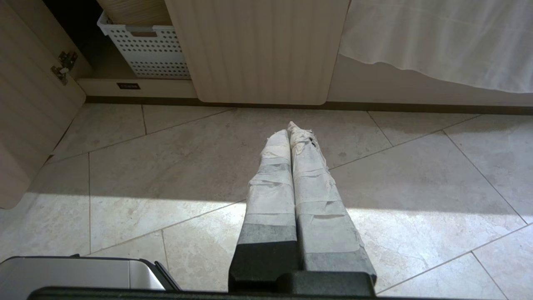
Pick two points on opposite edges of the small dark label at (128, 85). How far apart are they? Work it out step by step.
Physical size ≈ 7.1 cm
Edges: (117, 85), (139, 86)
Apparent size = √((139 − 117)² + (86 − 85)²) = 22 px
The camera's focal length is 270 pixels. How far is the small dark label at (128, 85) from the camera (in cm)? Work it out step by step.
Depth = focal length × physical size ÷ apparent size = 270 × 7.1 ÷ 22 = 87.1 cm
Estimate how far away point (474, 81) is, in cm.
74.5
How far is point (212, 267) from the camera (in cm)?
67.2
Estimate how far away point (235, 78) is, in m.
0.801
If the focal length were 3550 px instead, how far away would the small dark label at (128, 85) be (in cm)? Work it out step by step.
Depth = focal length × physical size ÷ apparent size = 3550 × 7.1 ÷ 22 = 1145.7 cm
